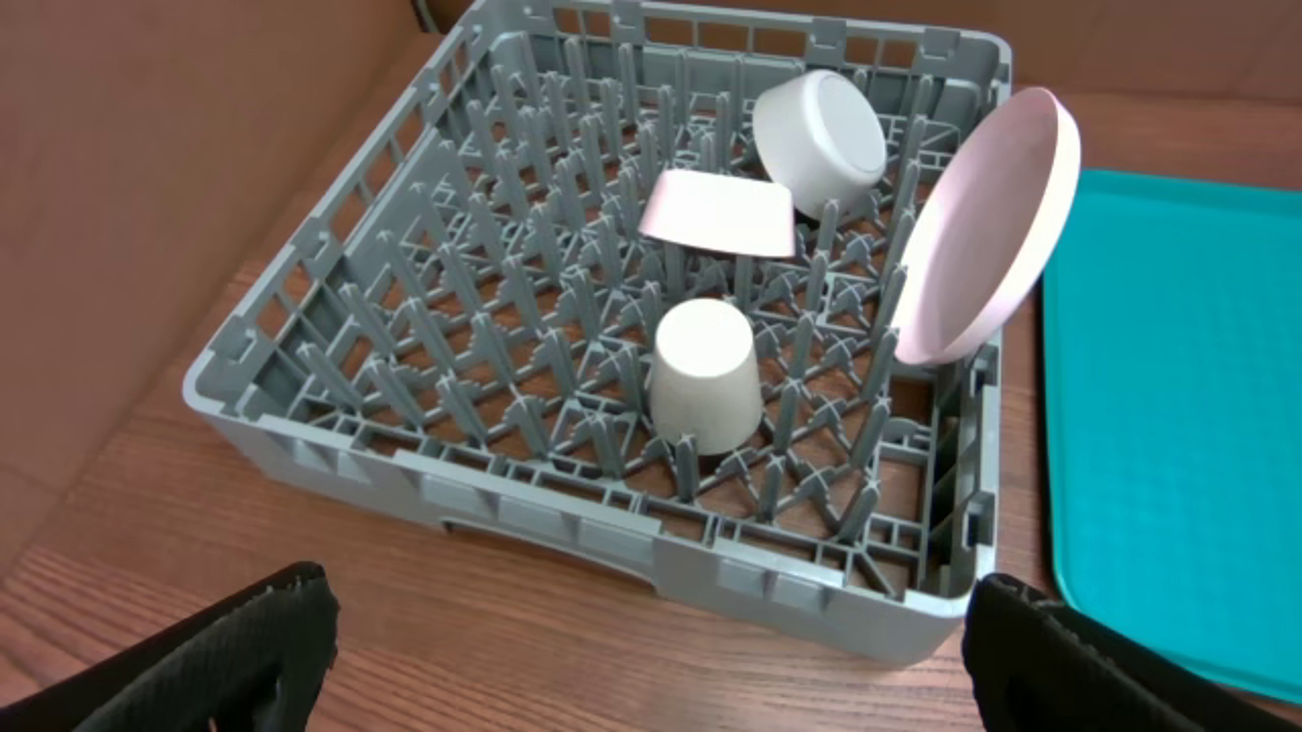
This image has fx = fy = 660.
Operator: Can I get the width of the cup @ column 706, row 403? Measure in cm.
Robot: ~6.4 cm
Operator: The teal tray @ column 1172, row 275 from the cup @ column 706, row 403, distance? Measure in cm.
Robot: ~41.7 cm
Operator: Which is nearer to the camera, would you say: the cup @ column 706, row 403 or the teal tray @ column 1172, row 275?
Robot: the cup
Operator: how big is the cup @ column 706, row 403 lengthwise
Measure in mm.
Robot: ~102 mm
